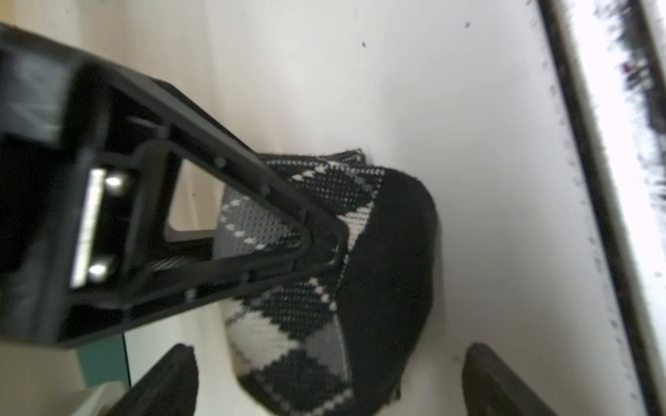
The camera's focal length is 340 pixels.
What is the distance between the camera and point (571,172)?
10.4 cm
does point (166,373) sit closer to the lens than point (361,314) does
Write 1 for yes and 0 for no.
1
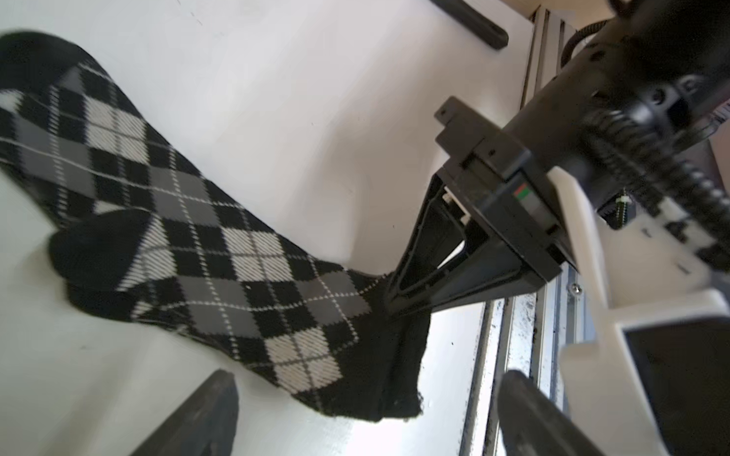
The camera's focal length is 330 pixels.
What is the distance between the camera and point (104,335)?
18.3 cm
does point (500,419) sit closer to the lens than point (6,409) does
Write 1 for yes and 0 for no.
1
